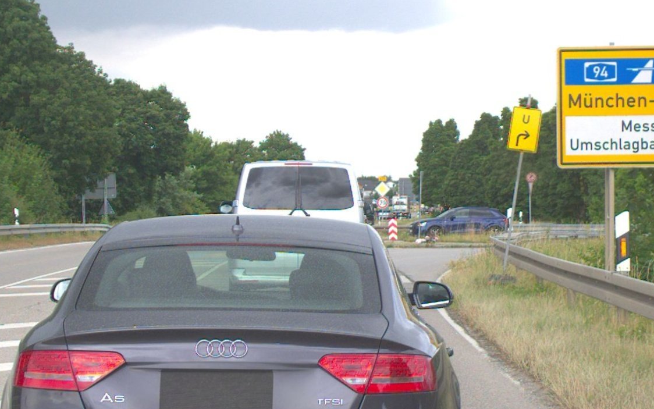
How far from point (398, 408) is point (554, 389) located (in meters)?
8.42

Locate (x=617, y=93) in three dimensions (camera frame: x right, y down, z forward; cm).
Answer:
(360, -136, 2474)

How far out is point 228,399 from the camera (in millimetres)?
7107

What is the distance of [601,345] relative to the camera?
16917 millimetres

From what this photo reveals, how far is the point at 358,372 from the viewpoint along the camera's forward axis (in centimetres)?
704

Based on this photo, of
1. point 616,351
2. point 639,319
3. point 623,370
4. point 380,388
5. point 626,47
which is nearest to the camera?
point 380,388

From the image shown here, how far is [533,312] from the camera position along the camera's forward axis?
2255 cm

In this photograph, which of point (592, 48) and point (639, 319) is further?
point (592, 48)

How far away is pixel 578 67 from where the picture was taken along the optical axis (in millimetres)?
24778

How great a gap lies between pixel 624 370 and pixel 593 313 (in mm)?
6653

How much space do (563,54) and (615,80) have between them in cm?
72

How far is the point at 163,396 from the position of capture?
703 cm

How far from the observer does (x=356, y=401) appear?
697cm

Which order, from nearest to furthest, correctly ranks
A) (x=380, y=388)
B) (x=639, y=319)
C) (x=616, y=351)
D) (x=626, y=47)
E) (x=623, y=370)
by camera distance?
(x=380, y=388), (x=623, y=370), (x=616, y=351), (x=639, y=319), (x=626, y=47)

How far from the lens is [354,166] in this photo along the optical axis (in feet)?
85.6

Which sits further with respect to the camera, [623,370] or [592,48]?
[592,48]

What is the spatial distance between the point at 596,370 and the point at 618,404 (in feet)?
6.55

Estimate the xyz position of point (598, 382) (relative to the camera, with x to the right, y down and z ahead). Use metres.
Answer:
(1.94, 1.26, 14.23)

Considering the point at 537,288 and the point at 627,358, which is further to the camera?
the point at 537,288

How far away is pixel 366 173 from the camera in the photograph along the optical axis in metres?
26.1

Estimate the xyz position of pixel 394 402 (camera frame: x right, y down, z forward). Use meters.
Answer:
(0.24, 0.70, 7.06)

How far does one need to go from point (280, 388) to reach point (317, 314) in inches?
12.7

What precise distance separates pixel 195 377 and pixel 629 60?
18349 mm
